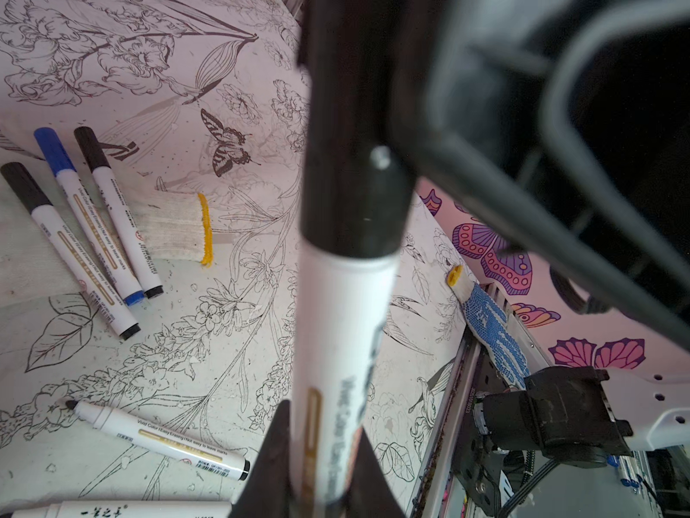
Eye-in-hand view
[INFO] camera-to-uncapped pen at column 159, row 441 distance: 19 centimetres.
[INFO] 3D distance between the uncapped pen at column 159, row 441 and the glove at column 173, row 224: 16 centimetres.
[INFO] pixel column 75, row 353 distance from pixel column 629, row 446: 47 centimetres.
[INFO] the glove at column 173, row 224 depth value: 25 centimetres.
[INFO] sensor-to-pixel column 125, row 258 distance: 21 centimetres.
